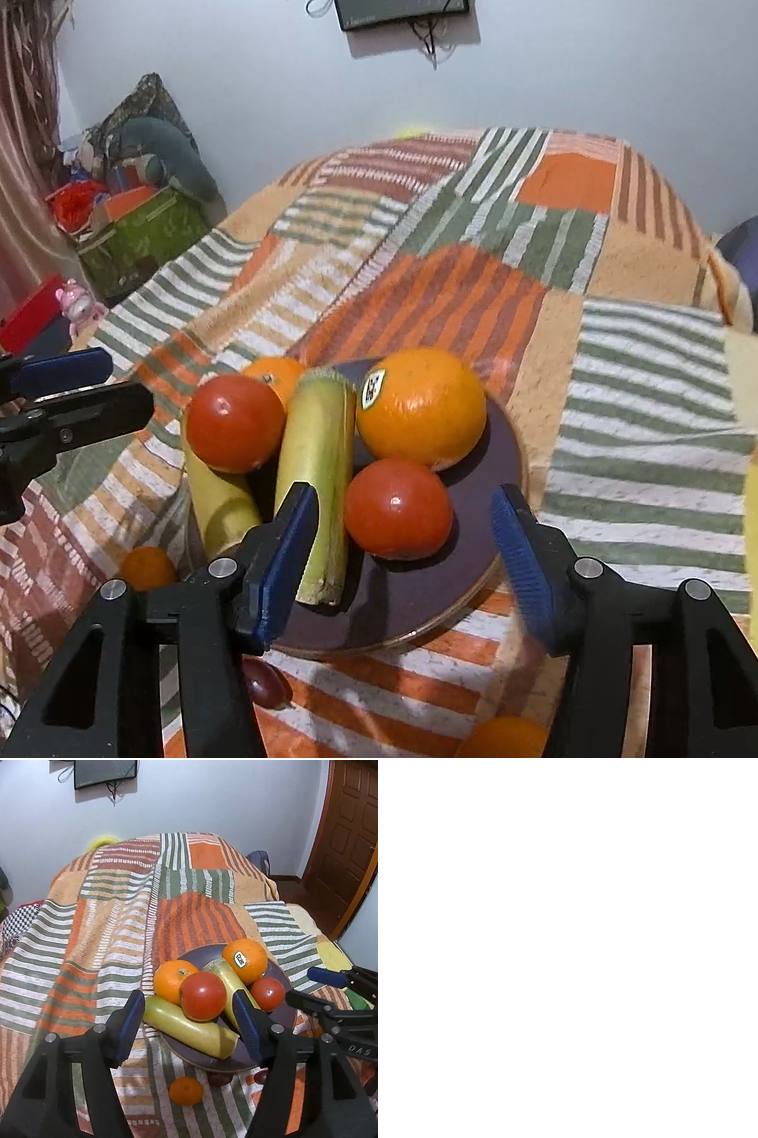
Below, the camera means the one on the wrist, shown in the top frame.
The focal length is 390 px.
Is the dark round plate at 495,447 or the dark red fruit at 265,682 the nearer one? The dark red fruit
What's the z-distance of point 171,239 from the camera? 135.0 cm
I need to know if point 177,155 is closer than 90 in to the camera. Yep
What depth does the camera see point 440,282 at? 33.2 cm
